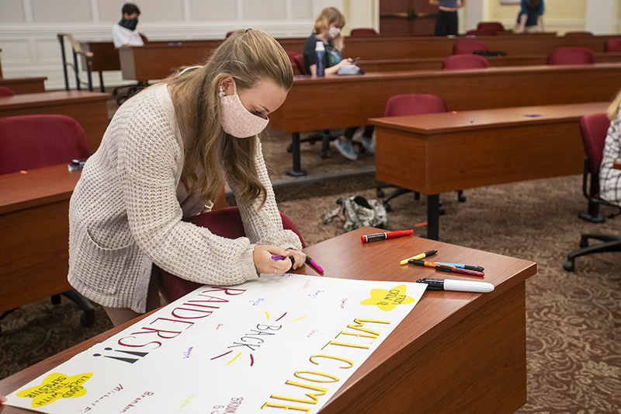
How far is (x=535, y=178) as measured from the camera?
3191 mm

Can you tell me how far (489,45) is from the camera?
7.06m

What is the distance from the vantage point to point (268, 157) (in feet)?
4.23

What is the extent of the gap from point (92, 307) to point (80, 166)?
633mm

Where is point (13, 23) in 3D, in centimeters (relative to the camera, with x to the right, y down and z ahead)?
(-469, -289, 817)

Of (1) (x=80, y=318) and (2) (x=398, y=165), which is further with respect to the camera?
(2) (x=398, y=165)

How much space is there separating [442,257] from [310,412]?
59 cm

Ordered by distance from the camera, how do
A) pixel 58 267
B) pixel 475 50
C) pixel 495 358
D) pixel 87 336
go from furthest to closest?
pixel 475 50 → pixel 87 336 → pixel 58 267 → pixel 495 358

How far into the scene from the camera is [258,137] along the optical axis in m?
1.24

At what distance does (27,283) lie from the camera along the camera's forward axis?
1.65 m

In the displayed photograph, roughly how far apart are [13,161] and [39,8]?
7316 mm

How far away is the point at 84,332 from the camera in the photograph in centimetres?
219

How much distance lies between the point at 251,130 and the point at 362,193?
123 inches

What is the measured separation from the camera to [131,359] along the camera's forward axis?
0.79m

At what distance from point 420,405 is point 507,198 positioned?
3.41m

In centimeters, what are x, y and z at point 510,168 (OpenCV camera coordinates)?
(118, -23, 306)

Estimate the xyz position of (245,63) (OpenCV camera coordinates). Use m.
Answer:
(-0.13, -0.29, 1.03)

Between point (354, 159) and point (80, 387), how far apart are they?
4414 millimetres

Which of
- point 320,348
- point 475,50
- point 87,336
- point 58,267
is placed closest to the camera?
point 320,348

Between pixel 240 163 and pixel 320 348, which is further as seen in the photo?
pixel 240 163

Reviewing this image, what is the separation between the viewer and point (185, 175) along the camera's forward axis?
3.66 feet

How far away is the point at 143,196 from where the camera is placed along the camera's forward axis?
3.27ft
